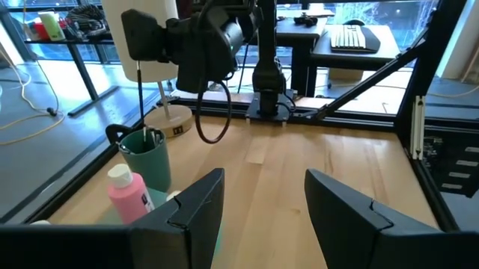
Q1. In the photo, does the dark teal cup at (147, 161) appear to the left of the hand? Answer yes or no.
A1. Yes

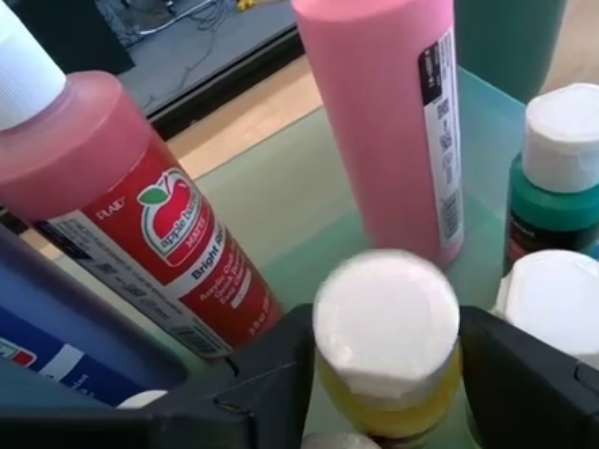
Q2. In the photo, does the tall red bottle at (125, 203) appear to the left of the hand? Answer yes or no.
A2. Yes

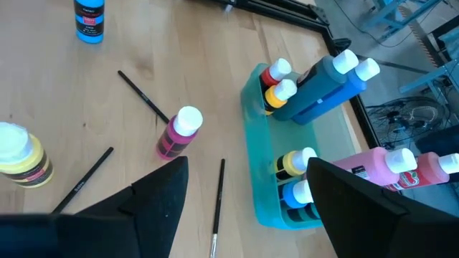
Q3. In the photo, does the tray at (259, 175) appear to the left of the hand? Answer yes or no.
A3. No

